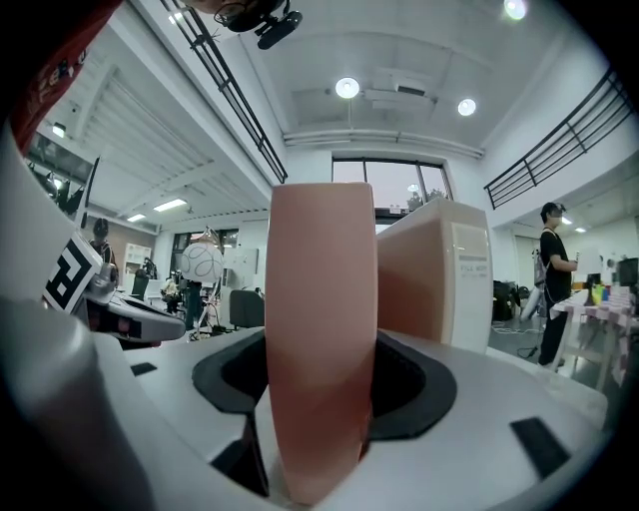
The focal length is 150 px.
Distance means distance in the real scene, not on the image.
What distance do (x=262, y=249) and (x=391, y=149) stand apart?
14.269 ft

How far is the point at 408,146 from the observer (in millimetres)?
3479

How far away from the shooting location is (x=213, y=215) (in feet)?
12.337

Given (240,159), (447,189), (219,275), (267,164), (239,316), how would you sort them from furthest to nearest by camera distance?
(447,189), (267,164), (240,159), (239,316), (219,275)

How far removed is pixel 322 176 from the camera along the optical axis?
3724 millimetres

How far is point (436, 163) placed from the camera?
11.957ft

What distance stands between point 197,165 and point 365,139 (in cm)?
399.2

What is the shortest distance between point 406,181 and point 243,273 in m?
4.906

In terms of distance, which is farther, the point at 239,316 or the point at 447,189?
the point at 447,189

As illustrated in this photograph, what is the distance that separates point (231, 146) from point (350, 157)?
3.550m

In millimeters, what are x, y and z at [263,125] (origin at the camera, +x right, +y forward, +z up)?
(-1281, 2548, 2786)

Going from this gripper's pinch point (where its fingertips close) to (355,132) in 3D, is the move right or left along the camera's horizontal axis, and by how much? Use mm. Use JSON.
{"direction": "right", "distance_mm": 882}

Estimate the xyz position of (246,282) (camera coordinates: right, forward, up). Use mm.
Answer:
(-1638, 3009, -626)

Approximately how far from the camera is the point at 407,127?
3.330 metres

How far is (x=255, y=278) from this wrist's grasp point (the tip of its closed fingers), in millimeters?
3266

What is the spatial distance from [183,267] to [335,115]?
17.279ft

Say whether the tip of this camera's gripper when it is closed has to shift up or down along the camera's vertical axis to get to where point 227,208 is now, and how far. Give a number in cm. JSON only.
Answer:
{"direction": "up", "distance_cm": 122.4}

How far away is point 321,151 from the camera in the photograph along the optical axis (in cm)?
384.9

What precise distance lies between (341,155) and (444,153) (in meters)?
3.265

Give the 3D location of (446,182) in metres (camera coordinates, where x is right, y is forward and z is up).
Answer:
(3.784, 3.557, 2.186)

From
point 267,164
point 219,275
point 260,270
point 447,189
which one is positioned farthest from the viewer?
point 447,189

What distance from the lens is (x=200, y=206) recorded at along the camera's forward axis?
3.125m

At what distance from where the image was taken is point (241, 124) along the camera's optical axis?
1.452 meters

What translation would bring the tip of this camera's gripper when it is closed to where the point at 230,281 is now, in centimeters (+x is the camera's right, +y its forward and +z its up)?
(-205.4, 293.0, -57.6)

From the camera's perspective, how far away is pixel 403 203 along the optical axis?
3.648 meters

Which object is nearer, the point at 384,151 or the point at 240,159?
the point at 240,159
